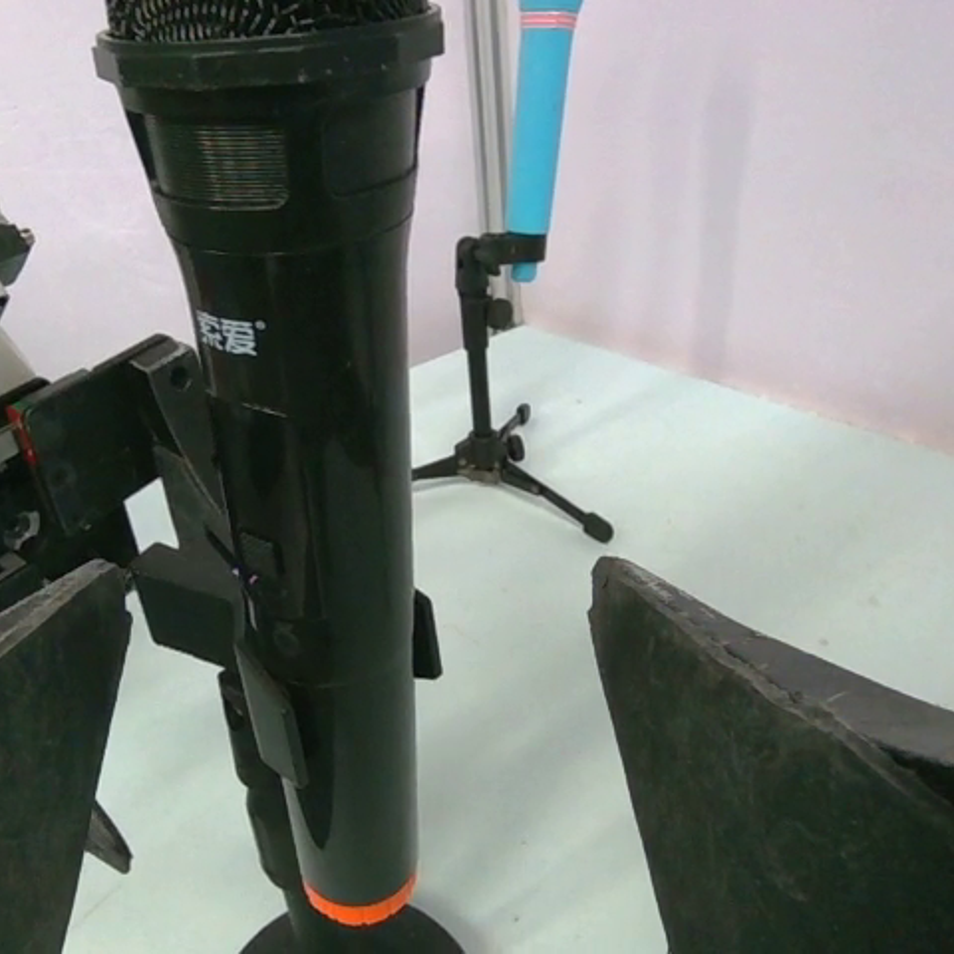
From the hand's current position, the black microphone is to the left.
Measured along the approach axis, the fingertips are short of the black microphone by 3.0 cm.
